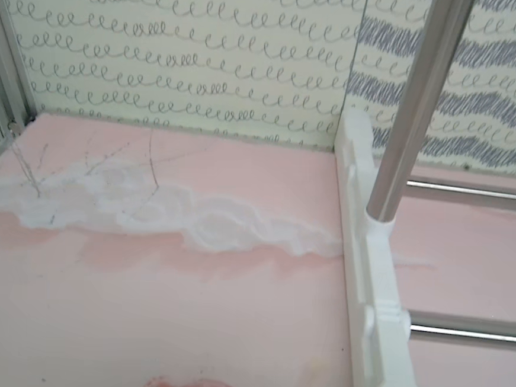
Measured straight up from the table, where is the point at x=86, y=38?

0.075 metres.

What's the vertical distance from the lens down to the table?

0.256 metres.

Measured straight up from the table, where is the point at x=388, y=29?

0.128 metres.

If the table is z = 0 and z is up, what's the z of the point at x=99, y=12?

0.104 metres.

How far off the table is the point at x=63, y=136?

0.000 metres.

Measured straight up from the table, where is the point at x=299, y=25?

0.120 metres.

